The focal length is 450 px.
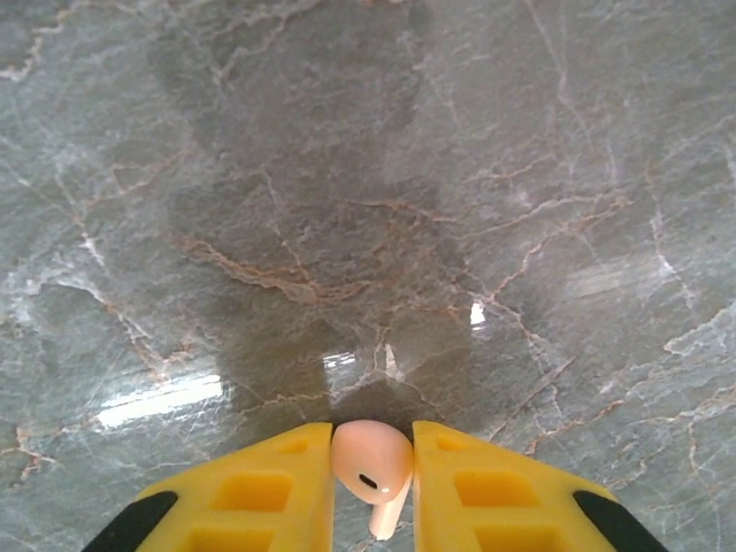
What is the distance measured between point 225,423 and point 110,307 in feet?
0.102

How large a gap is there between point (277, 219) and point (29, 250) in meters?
0.039

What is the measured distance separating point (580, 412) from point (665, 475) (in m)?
0.035

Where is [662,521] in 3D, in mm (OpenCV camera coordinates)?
(76, 65, 117)

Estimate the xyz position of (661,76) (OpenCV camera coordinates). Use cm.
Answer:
(4.5, -3.0, 6.9)

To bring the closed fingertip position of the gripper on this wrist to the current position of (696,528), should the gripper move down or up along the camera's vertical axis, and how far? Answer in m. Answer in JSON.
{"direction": "down", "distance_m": 0.033}

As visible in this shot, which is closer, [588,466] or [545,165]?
[545,165]

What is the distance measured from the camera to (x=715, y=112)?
0.073 metres

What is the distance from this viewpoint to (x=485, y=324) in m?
0.085

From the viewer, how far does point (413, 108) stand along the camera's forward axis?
0.067 meters

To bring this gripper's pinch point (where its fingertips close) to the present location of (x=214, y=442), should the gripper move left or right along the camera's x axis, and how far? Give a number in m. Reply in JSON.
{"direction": "left", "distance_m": 0.032}

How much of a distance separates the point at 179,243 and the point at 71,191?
0.055 ft

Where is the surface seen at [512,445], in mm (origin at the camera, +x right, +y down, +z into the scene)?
(31, 38, 99)

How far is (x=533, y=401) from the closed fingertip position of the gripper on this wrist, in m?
0.034

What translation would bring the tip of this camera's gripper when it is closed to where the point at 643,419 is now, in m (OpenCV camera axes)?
(0.061, -0.002, 0.007)

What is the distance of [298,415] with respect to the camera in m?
0.089

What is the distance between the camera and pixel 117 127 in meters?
0.064

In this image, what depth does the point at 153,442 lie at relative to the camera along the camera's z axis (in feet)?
0.289

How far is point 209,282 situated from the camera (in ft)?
0.248

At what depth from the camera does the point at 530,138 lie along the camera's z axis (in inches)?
2.80

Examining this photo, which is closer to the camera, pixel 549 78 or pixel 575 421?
pixel 549 78

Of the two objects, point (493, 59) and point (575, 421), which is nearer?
point (493, 59)

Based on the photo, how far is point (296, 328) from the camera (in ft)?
0.265

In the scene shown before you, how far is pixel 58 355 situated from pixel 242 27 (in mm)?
63

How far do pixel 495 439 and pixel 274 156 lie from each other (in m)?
0.075
